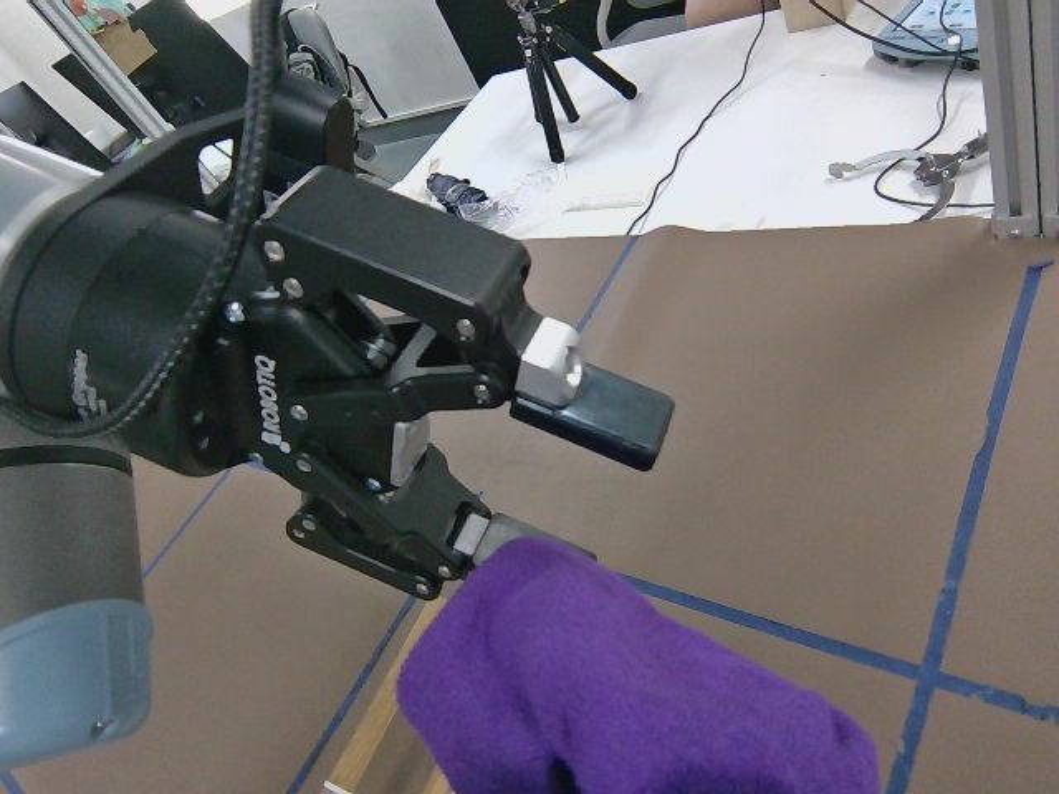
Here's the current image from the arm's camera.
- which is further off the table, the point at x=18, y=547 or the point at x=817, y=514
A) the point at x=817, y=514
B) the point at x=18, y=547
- B
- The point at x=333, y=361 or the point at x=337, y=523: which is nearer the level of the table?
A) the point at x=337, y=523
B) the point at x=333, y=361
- A
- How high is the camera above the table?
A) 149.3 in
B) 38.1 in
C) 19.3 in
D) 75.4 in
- C
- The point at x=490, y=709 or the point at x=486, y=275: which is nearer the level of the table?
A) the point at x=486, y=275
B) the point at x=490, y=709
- B
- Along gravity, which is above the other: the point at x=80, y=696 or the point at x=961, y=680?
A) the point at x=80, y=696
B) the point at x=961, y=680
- A
